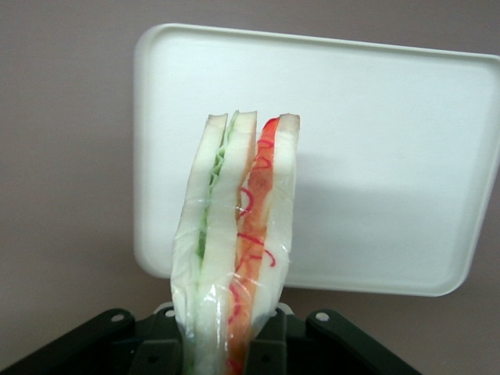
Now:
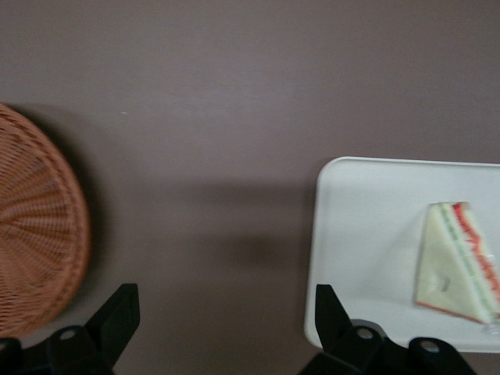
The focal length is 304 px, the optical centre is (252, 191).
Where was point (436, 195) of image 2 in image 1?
[293, 87]
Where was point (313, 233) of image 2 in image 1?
[139, 131]
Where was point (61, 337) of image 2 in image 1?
on the gripper
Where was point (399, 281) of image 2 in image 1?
hidden
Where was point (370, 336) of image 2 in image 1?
on the gripper
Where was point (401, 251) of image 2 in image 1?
hidden
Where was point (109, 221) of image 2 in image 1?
out of view
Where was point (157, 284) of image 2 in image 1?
out of view
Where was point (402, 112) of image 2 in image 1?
out of view
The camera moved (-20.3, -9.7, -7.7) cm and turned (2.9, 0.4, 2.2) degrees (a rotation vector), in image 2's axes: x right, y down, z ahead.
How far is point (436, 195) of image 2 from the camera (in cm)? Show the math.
Same point in image 1: (293, 87)
Lens distortion: small
Corrected for the turn = (293, 87) rotated by (-2.9, -0.4, -2.2) degrees = (287, 103)
Disparity in x = 287 − 436 = -149 px
Pixels from centre = 287 − 252 = 35 px
Depth = (focal length × move right − pixels from centre × move ahead) / disparity = (304 × (-20.3) − 35 × (-7.7)) / (-149) = (-6171.2 − (-269.5)) / (-149) = -5901.7 / (-149) = 39.6 cm
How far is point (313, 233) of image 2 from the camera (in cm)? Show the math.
Same point in image 1: (139, 131)
Lens distortion: small
Corrected for the turn = (139, 131) rotated by (-2.9, -0.4, -2.2) degrees = (136, 151)
Disparity in x = 136 − 313 = -177 px
Pixels from centre = 136 − 252 = -116 px
Depth = (focal length × move right − pixels from centre × move ahead) / disparity = (304 × (-20.3) − (-116) × (-7.7)) / (-177) = (-6171.2 − 893.2) / (-177) = -7064.4 / (-177) = 39.9 cm
